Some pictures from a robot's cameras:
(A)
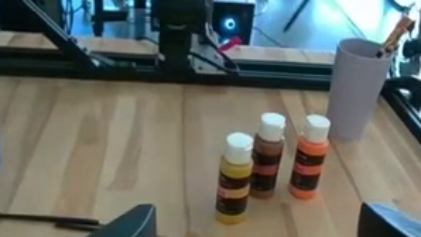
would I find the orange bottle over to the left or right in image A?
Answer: right
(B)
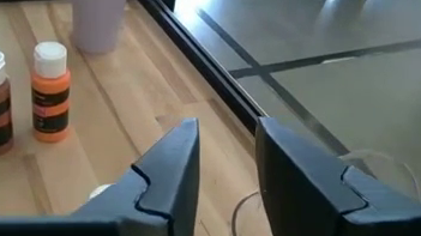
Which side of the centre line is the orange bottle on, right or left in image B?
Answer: left
